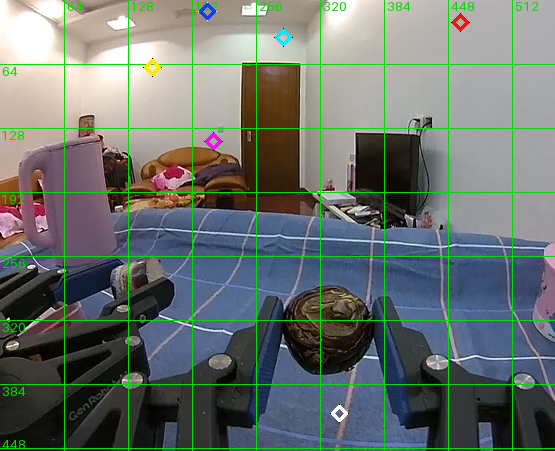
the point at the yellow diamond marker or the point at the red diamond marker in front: the point at the red diamond marker
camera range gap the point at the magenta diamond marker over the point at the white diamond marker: 4.04 m
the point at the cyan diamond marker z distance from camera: 3.96 m
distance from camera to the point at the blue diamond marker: 3.31 m
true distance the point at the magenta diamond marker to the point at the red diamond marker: 3.68 m
